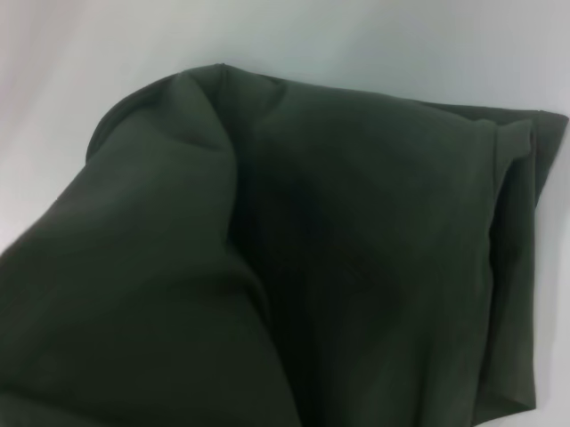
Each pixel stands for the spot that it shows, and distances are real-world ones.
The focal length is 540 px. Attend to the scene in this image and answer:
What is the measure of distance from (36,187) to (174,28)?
172mm

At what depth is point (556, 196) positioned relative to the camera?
0.26 m

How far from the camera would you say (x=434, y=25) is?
0.30m

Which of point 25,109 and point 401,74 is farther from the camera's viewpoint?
point 25,109

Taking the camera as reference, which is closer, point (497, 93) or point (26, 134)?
point (497, 93)

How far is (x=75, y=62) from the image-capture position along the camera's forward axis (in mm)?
464

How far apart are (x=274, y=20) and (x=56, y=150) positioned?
212mm

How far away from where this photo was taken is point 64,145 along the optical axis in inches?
17.25

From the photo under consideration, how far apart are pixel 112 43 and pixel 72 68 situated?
2.01 inches

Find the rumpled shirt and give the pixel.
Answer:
(312,268)

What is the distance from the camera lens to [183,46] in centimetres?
39.4

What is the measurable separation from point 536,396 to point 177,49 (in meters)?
0.32

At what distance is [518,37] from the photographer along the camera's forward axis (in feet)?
0.92

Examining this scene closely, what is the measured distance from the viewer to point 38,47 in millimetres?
498

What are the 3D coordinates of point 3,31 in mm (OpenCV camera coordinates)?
(-283, -182, 536)

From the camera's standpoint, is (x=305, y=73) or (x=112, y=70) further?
(x=112, y=70)

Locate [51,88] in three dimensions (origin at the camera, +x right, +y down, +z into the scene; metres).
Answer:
(-0.208, -0.110, 0.473)

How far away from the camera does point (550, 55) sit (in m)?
0.27
